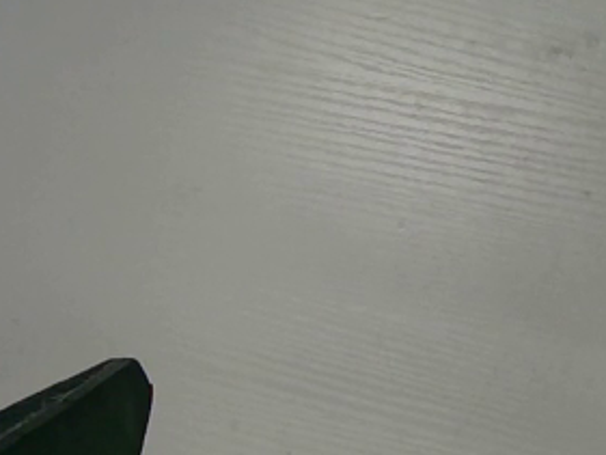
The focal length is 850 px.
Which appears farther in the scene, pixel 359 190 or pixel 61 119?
pixel 61 119

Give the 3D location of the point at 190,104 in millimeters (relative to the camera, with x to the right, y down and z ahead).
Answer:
(-44, -49, 357)

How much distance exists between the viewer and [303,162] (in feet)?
1.129

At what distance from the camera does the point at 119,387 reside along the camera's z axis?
142mm

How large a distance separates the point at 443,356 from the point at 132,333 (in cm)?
12.4

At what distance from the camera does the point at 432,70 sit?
1.117 ft

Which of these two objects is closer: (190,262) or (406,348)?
(406,348)

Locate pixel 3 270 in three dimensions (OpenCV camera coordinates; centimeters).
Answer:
(-12.0, 1.8, 36.0)

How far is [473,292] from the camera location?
1.062 feet

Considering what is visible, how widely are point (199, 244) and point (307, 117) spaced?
6.7cm

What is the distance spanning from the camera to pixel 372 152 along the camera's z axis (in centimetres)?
34.0

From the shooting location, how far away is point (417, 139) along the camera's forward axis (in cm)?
33.7

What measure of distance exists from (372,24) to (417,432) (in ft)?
0.540

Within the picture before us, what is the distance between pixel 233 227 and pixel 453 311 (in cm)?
9.4

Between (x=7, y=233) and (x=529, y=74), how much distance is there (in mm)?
221

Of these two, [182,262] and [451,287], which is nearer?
[451,287]

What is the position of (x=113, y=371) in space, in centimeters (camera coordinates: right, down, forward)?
(-3.0, 2.4, 14.2)

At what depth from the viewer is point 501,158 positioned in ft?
1.083

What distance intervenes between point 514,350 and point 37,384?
0.624ft

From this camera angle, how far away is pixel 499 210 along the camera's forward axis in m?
0.327

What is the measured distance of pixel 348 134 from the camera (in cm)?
34.3
